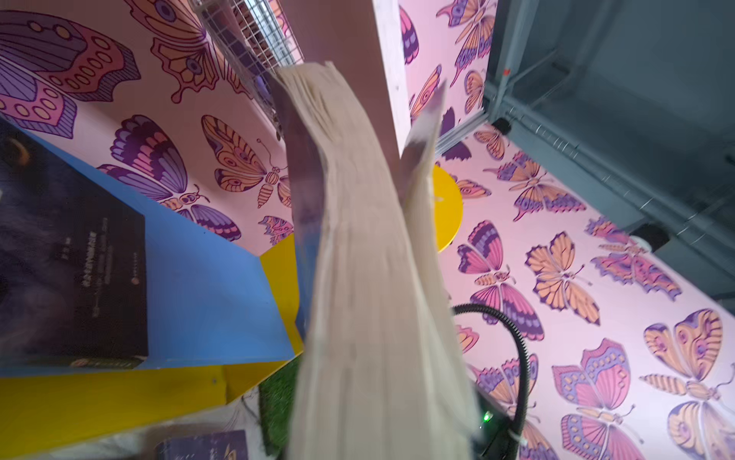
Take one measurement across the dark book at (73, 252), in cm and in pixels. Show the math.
True size ≈ 14.8 cm
Edge pixels: (73, 168), (73, 366)
Size in the image = 366 − 168 = 198 px
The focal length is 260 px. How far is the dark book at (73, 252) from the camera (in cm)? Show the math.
Distance from the camera = focal length × true size ÷ size in the image = 260 × 14.8 ÷ 198 = 19.4 cm
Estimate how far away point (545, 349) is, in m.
0.630
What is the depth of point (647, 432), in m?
0.531
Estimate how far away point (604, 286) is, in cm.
64.9
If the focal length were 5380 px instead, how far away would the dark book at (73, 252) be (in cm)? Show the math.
Distance from the camera = focal length × true size ÷ size in the image = 5380 × 14.8 ÷ 198 = 402.1 cm
